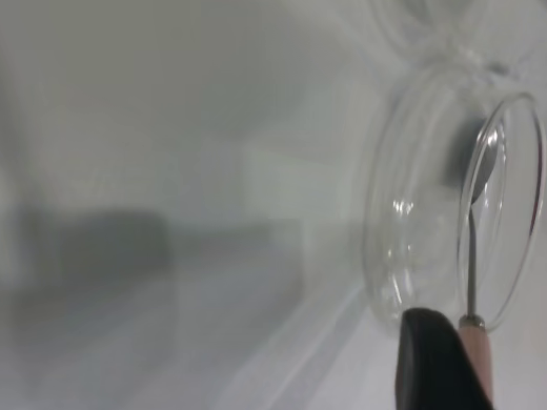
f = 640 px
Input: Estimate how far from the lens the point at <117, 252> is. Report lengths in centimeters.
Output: Maybe 12.0 centimeters.
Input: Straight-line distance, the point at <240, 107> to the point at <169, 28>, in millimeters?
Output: Best guess: 25 millimeters.
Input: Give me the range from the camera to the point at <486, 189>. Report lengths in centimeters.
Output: It's about 25.7 centimeters away.
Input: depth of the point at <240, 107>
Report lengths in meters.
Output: About 0.140 meters from the camera.
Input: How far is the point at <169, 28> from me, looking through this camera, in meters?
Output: The depth is 0.121 meters.
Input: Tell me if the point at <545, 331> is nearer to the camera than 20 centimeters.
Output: no
